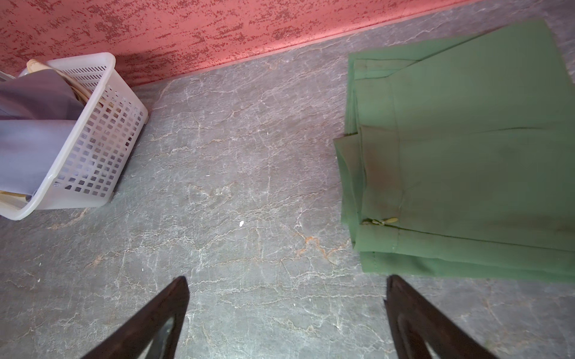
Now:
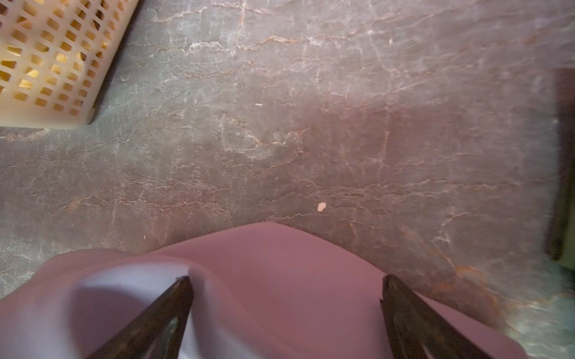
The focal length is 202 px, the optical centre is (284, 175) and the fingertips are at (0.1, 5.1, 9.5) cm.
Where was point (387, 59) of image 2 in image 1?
[266, 142]
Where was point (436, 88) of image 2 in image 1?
[288, 151]
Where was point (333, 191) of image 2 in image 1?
[246, 213]
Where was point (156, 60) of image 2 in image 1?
[152, 162]
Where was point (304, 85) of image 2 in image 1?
[230, 161]
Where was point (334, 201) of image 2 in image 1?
[247, 219]
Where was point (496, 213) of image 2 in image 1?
[319, 206]
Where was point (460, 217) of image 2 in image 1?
[304, 212]
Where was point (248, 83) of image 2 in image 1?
[202, 165]
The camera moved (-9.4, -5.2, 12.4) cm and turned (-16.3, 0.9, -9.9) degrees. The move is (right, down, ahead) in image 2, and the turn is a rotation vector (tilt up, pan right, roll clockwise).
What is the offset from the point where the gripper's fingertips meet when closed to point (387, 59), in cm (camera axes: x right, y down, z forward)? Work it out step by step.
In image 1: (266, 142)
Lens distortion: small
Corrected for the turn = (266, 142) rotated by (16.3, -0.9, 9.9) degrees = (273, 75)
Parallax in x = 273 - 387 = -114 px
Pixels from centre = 273 - 284 = -11 px
Depth = (focal length * move right - pixels from centre * move ahead) / parallax = (202 * (-9.4) - (-11) * 12.4) / (-114) = (-1898.8 - (-136.4)) / (-114) = -1762.4 / (-114) = 15.5 cm
Right of the camera ≈ 8.0 cm
Down from the camera ≈ -8.4 cm
Offset = (right, down, depth) - fingertips = (8.0, -8.4, 15.5) - (0.1, 5.1, 9.5) = (7.9, -13.5, 6.0) cm
Between the fingers? no
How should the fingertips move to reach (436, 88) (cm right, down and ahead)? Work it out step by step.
In image 1: (288, 151)
Lens distortion: small
Corrected for the turn = (288, 151) rotated by (16.3, -0.9, 9.9) degrees = (295, 90)
Parallax in x = 295 - 436 = -141 px
Pixels from centre = 295 - 284 = 11 px
Depth = (focal length * move right - pixels from centre * move ahead) / parallax = (202 * (-9.4) - 11 * 12.4) / (-141) = (-1898.8 - 136.4) / (-141) = -2035.2 / (-141) = 14.4 cm
Right of the camera ≈ 10.9 cm
Down from the camera ≈ -5.8 cm
Offset = (right, down, depth) - fingertips = (10.9, -5.8, 14.4) - (0.1, 5.1, 9.5) = (10.8, -10.9, 4.9) cm
Between the fingers? no
